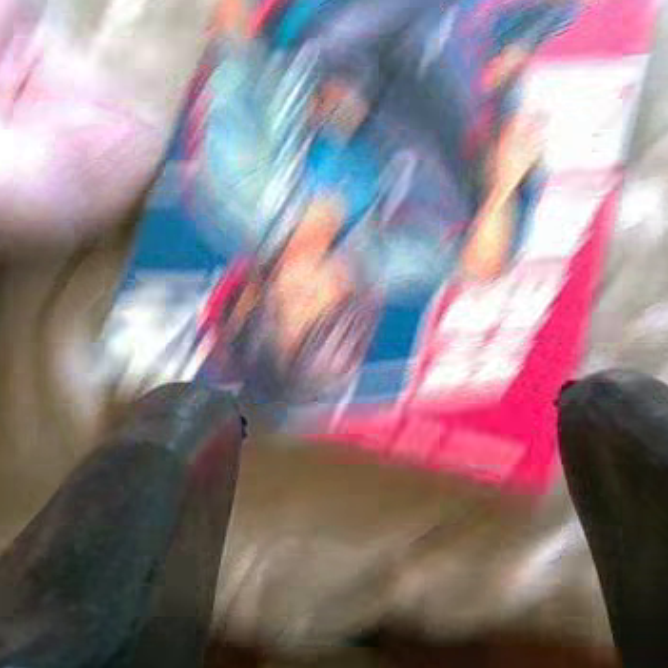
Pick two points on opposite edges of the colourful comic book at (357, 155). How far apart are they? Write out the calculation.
Actual size ≈ 14.8 cm
Edges: (182, 112), (612, 218)
Size in the image = √((612 − 182)² + (218 − 112)²) = 443 px
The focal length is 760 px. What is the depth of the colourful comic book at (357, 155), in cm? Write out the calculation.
Depth = focal length × actual size / size in the image = 760 × 14.8 / 443 = 25.4 cm
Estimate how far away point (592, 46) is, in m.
0.269
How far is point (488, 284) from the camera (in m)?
0.252
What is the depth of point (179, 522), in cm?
6.8
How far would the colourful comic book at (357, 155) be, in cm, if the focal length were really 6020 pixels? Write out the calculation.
Depth = focal length × actual size / size in the image = 6020 × 14.8 / 443 = 201.1 cm
